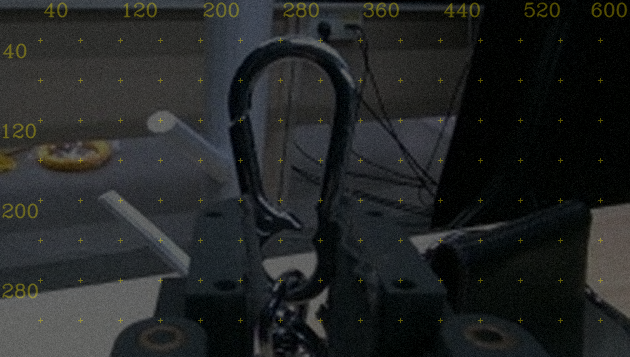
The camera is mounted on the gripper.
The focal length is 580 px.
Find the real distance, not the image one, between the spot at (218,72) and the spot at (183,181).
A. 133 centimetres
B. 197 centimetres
B. 197 centimetres
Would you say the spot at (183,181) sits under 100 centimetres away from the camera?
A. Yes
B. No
B. No
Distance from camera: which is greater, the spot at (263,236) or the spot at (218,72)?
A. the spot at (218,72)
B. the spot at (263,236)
A. the spot at (218,72)
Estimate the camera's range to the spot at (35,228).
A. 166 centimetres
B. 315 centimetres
A. 166 centimetres
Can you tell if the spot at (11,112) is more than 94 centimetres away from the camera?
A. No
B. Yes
B. Yes
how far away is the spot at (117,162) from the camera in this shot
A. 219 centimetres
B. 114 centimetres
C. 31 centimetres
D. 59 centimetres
A. 219 centimetres
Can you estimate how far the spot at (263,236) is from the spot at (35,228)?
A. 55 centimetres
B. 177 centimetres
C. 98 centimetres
B. 177 centimetres
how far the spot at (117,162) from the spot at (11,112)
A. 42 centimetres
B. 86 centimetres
B. 86 centimetres
